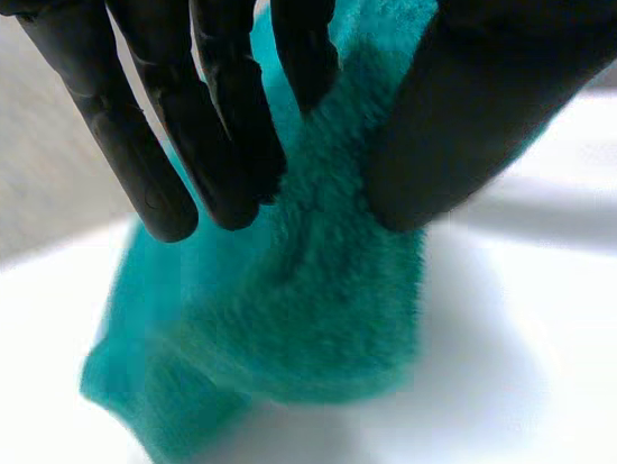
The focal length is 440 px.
If you measured straight from point [84, 144] to point [19, 106] with a ruler, what would you get? Give it in inches. Round it.
=> 4 inches
If you measured straight from point [17, 136] to point [65, 263] with a ruler, what would you get? Give it in inches. Round it.
=> 8 inches
If you measured straight from point [5, 124] to point [77, 157] with a ruler, what would you get? Give it in inches. Round it.
=> 4 inches
Could you estimate how far point [65, 263] is from the camera? Give it in inches. Round it.
=> 23 inches
I need to know if point [84, 144] is closer than 20 inches to the camera.
=> no
Say the depth of point [5, 124]. Give it in inches. Round it.
=> 23 inches
How far into the scene is point [19, 106], counting from the camera? Give it in inches. Round it.
=> 24 inches
Check: point [76, 121] nearer than 14 inches to camera?
=> no
